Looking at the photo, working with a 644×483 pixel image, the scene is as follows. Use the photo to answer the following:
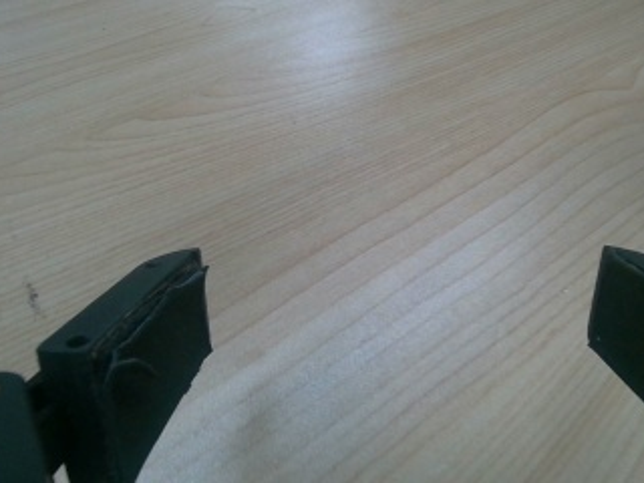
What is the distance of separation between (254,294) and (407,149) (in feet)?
0.311

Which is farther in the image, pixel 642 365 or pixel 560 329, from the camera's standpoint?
pixel 560 329

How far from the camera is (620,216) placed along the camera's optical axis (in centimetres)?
17.7

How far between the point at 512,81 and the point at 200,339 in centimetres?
20.6

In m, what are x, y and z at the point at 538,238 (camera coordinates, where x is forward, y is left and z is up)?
(0.171, -0.088, 0.001)

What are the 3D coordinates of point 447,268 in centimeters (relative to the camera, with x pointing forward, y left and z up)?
(16.4, -4.8, -1.0)

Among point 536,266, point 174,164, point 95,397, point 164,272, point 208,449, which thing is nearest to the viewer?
point 95,397

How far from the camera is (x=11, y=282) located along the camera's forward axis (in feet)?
0.529

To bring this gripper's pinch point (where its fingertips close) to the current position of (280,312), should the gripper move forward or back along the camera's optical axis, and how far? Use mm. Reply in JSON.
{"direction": "forward", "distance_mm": 43}

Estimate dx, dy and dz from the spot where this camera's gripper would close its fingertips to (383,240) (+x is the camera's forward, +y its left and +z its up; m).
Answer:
(0.058, -0.007, 0.008)

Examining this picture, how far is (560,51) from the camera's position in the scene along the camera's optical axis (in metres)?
0.235

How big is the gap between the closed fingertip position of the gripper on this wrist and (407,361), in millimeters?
49

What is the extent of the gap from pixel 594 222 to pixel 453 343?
8.5 centimetres

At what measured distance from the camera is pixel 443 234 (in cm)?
17.2

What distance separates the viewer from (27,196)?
181mm

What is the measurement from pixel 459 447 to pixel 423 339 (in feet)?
0.117

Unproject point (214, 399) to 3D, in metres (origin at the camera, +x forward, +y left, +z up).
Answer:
(0.140, 0.034, -0.050)

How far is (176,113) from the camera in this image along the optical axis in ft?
0.676

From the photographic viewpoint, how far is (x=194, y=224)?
0.174 m

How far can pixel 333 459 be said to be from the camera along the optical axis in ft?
0.430

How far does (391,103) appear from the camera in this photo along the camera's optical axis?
0.692 ft

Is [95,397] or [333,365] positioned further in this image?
[333,365]

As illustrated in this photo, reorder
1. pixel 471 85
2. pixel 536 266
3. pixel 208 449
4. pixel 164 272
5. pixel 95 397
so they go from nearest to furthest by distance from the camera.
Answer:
pixel 95 397 → pixel 164 272 → pixel 208 449 → pixel 536 266 → pixel 471 85

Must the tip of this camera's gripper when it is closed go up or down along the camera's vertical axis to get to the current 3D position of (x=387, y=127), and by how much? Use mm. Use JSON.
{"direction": "up", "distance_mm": 61}

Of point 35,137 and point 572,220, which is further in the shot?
point 35,137

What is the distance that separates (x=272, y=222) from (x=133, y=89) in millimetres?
103

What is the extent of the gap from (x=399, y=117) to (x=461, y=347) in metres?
0.112
